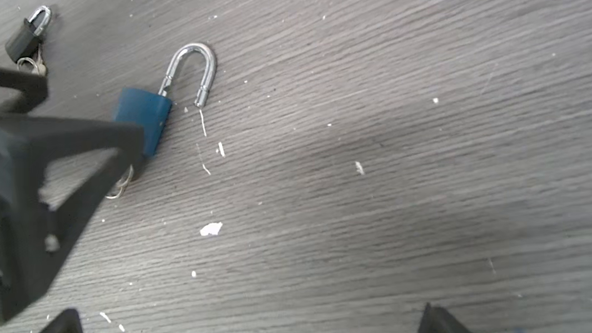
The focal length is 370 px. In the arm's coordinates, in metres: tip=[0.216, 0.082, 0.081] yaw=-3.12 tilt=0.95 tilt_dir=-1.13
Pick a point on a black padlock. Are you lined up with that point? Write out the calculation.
Black padlock: pixel (20, 46)
Where the gripper would land, going straight down: (341, 302)
Error right in the picture ≈ -0.255 m
Error up in the picture ≈ 0.179 m
Picture right, in the arm's axes = (cos(yaw), sin(yaw)) = (cos(-3.12), sin(-3.12)) = (-1.000, -0.022)
Picture up, in the arm's axes = (-sin(yaw), cos(yaw)) = (0.022, -1.000)
Move = error right × picture right + error up × picture up = -0.255 × (-1.000, -0.022) + 0.179 × (0.022, -1.000) = (0.259, -0.173) m
Target = tip + move = (0.216, 0.082) + (0.259, -0.173) = (0.475, -0.091) m
Length of the move = √(0.259² + (-0.173)²) = 0.311 m
Lined up (within 0.02 m)? 0.311 ≥ 0.02, so no
